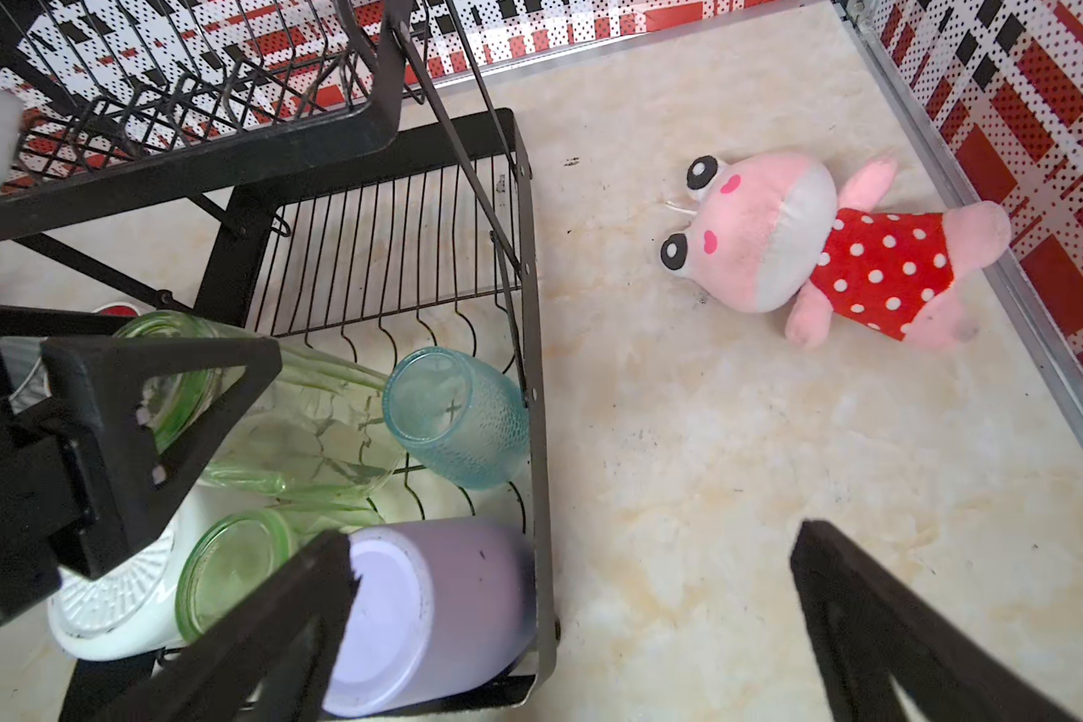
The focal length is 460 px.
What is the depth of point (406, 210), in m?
0.466
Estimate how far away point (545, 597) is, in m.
0.262
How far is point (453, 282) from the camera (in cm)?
41.3
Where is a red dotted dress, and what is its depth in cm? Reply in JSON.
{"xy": [882, 272], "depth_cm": 30.2}
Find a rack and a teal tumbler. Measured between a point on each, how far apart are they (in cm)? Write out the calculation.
Rack: pixel (353, 255), depth ≈ 45.3 cm
Teal tumbler: pixel (453, 406), depth ≈ 25.9 cm
Gap across the image ≈ 17.8 cm
Depth gap = 45.3 − 25.9 = 19.4 cm
Distance = √(gap across the image² + depth gap²) = √(17.8² + 19.4²) = 26.3 cm
